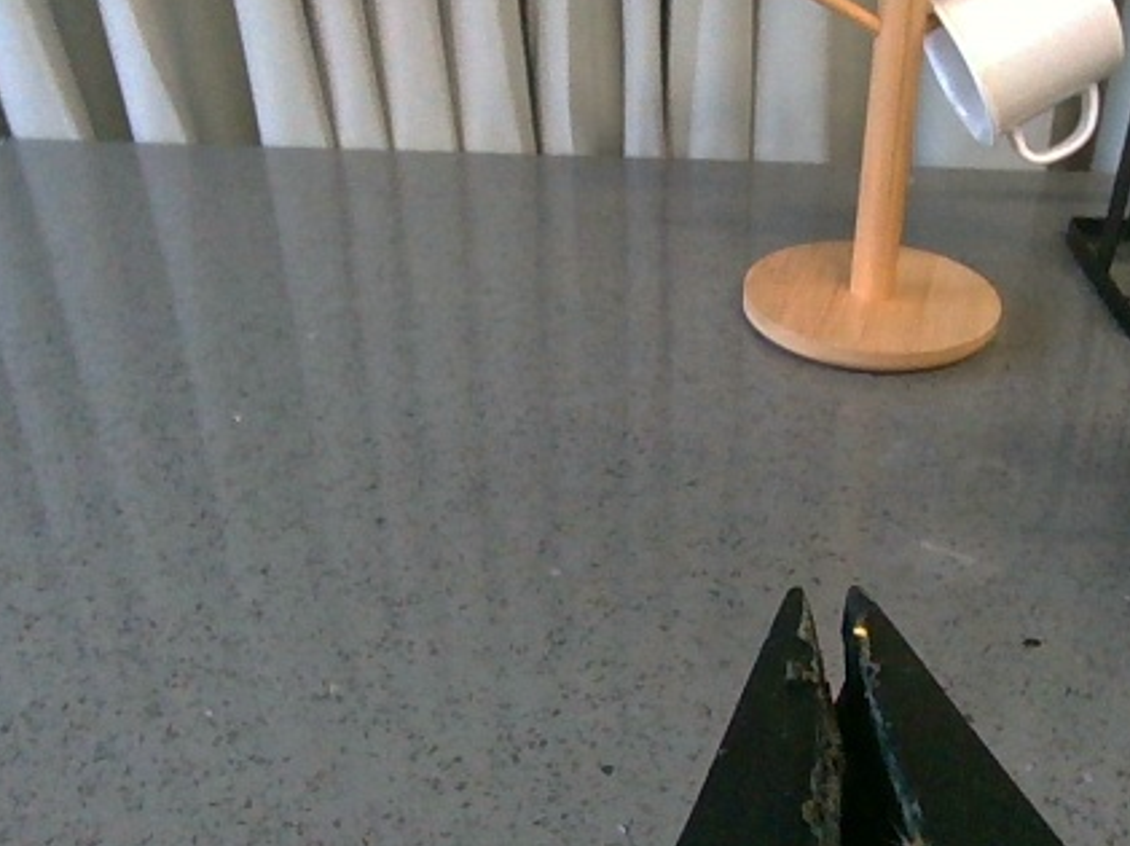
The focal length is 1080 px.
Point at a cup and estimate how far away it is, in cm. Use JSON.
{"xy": [1026, 38], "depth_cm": 44.7}
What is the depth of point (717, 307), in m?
0.543
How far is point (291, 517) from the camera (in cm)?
38.3
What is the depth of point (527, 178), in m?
0.698
